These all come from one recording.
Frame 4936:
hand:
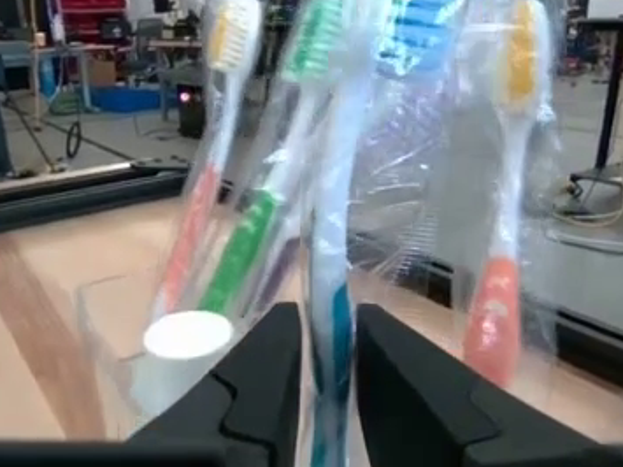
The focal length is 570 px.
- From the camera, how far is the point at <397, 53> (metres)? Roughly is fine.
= 0.10
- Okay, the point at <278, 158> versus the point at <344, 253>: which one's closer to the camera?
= point at <344, 253>
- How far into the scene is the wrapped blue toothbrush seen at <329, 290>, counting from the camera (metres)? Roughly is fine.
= 0.10
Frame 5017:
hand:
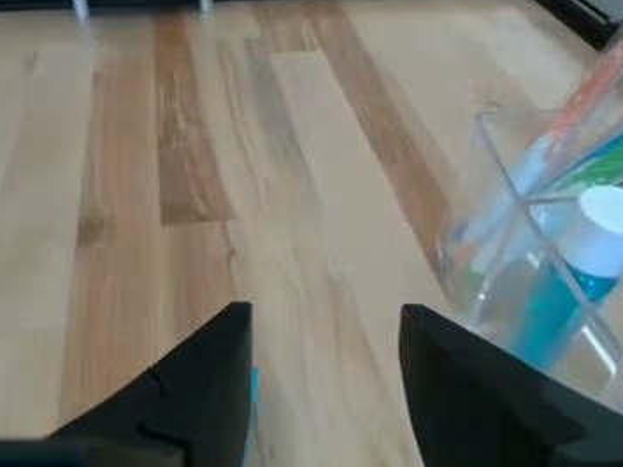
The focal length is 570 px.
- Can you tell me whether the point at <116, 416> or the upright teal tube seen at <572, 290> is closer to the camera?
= point at <116, 416>
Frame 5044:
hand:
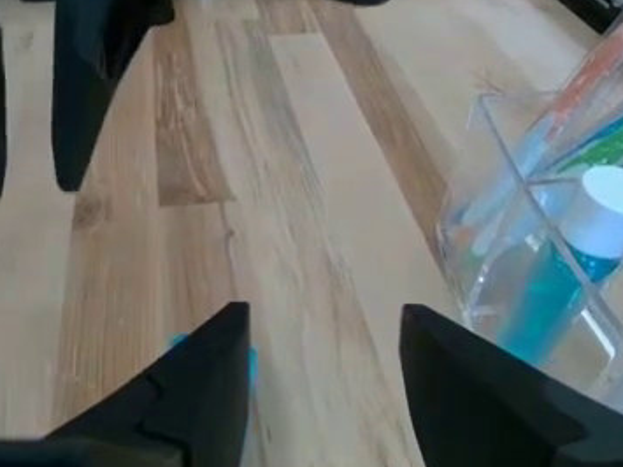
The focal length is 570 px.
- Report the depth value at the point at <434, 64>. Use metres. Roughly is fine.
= 0.42
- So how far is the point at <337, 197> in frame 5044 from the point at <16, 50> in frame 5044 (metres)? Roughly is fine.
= 0.27
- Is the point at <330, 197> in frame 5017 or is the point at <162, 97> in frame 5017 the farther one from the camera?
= point at <162, 97> in frame 5017
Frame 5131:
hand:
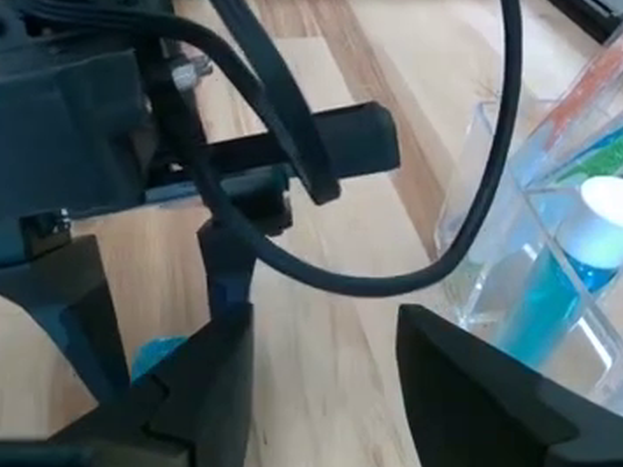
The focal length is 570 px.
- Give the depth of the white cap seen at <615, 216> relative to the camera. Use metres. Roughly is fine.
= 0.18
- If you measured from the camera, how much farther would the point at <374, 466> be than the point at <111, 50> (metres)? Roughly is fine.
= 0.09
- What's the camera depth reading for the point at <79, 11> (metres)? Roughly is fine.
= 0.15
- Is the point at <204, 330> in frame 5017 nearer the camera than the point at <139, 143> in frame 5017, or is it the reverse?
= point at <204, 330> in frame 5017
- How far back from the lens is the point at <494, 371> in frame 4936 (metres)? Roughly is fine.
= 0.13
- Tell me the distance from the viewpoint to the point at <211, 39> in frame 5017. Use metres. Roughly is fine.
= 0.45
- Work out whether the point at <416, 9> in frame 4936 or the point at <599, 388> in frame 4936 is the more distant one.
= point at <599, 388> in frame 4936
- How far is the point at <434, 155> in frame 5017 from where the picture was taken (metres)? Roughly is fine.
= 0.36
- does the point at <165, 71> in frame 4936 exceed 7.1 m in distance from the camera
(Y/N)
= N.
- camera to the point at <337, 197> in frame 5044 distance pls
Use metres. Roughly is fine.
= 0.31
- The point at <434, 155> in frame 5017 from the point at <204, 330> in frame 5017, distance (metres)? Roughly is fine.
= 0.29
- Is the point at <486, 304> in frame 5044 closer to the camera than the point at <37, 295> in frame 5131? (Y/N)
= N.
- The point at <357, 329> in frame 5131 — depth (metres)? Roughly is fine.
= 0.25
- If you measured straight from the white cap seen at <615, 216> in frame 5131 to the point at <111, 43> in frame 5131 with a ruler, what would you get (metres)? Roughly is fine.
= 0.15
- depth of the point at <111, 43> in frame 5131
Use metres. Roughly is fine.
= 0.13
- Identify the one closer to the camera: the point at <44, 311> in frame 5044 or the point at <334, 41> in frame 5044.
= point at <44, 311> in frame 5044
